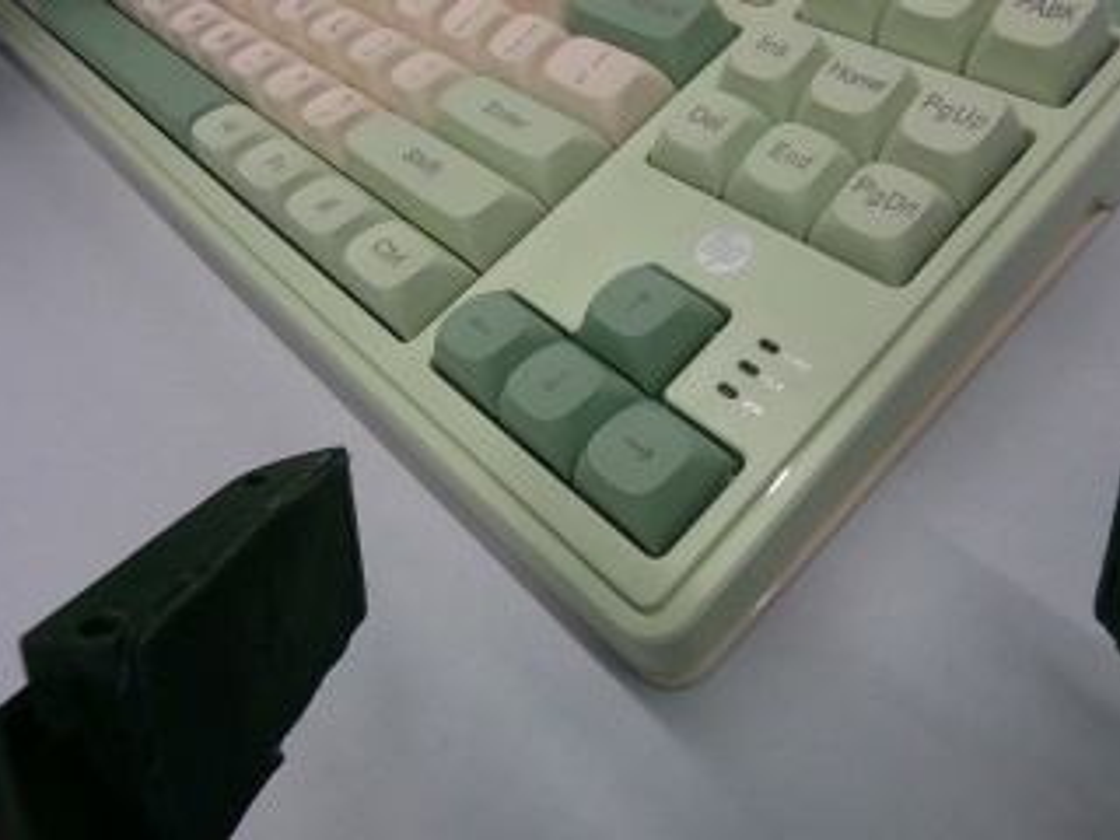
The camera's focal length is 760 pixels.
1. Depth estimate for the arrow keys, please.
11.4 cm
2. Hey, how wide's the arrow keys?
1.7 cm
